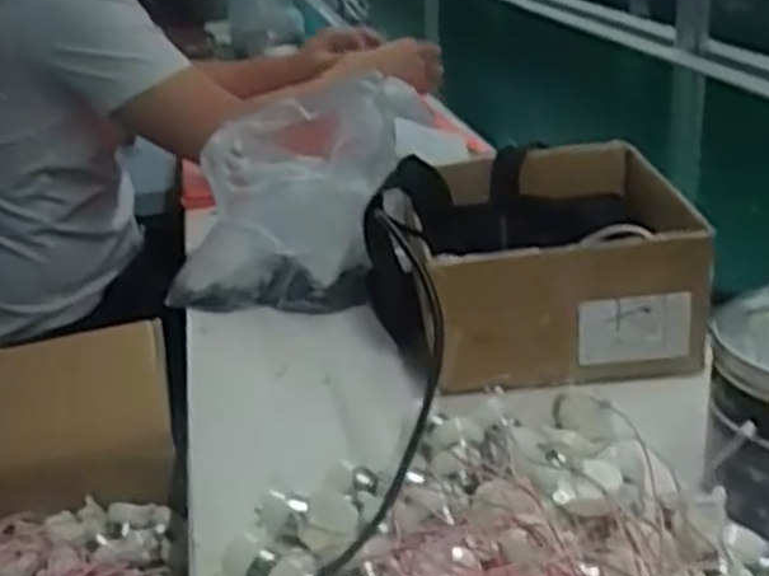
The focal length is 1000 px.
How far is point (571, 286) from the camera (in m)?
0.701
